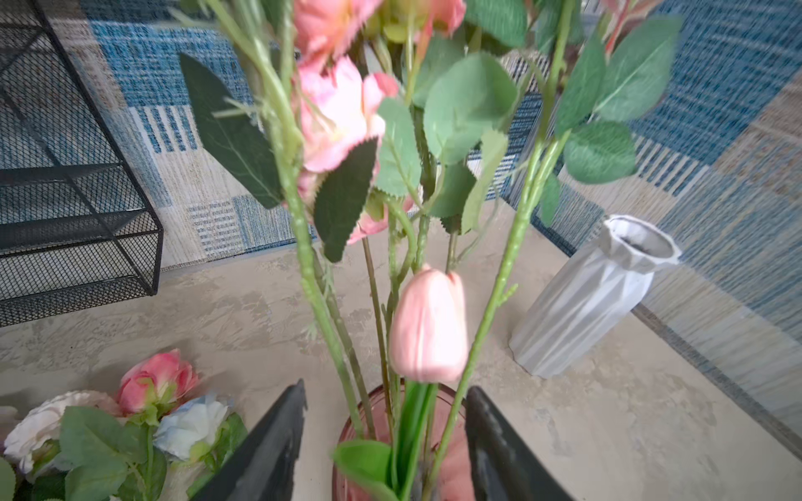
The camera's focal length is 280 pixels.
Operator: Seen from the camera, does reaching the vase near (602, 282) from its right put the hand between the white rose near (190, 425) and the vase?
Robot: no
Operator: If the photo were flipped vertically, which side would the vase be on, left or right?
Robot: right
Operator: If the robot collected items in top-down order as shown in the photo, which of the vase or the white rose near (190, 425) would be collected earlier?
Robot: the vase
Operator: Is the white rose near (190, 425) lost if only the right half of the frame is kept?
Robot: yes
